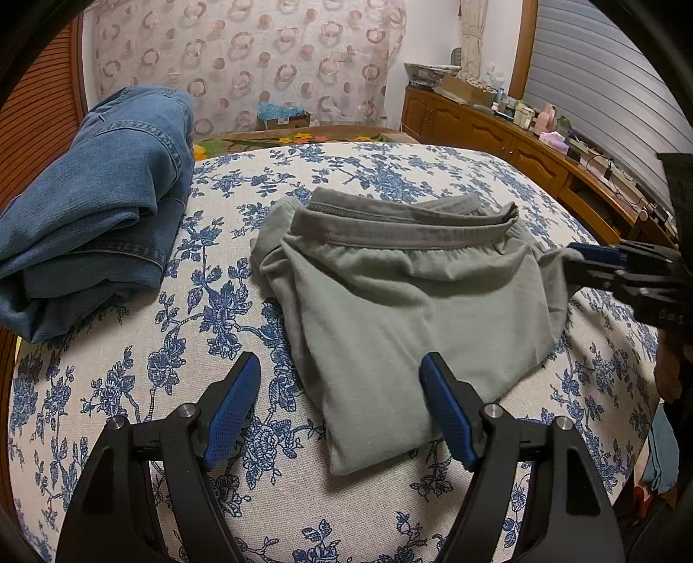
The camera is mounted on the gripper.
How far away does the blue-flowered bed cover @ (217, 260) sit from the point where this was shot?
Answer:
Estimated at 6.5 inches.
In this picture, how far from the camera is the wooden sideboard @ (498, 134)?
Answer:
About 44.3 inches.
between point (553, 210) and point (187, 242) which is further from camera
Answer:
point (553, 210)
